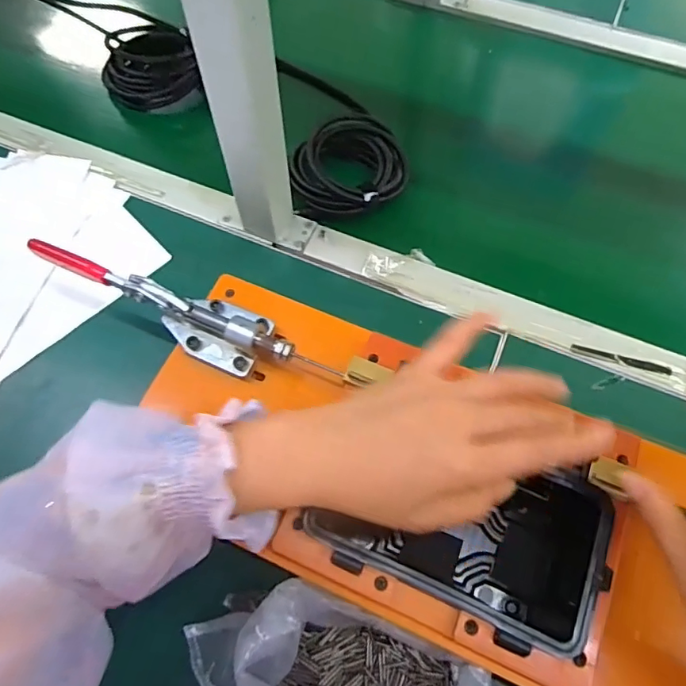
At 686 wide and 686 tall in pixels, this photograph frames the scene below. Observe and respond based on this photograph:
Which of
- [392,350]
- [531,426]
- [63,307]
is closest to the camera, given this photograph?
[531,426]

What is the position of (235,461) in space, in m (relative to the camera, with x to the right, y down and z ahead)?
(-0.057, 0.063, 0.272)

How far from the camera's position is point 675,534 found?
251 millimetres

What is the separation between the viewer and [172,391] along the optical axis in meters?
0.38

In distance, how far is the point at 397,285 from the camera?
0.50m

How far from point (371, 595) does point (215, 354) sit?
196 millimetres

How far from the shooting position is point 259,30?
33.8cm

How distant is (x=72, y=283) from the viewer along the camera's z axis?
0.51 m

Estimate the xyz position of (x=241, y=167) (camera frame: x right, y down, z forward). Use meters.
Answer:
(-0.086, -0.149, 0.434)

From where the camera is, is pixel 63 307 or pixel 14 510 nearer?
pixel 14 510

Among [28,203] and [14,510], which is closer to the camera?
[14,510]

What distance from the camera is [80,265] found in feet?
1.26

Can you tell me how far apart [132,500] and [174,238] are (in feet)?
1.06

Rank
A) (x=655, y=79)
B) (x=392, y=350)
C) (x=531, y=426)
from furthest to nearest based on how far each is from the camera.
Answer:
(x=655, y=79) > (x=392, y=350) > (x=531, y=426)

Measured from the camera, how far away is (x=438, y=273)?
512mm

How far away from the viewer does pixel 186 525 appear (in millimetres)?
296

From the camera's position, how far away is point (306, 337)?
0.39 meters

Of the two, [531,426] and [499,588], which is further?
[499,588]

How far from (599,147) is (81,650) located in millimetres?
1801

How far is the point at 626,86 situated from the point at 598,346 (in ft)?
4.48

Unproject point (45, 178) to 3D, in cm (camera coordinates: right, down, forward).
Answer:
(-32.1, -17.7, 55.2)

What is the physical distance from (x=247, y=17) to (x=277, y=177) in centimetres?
15.3

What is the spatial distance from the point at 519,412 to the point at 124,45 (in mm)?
697
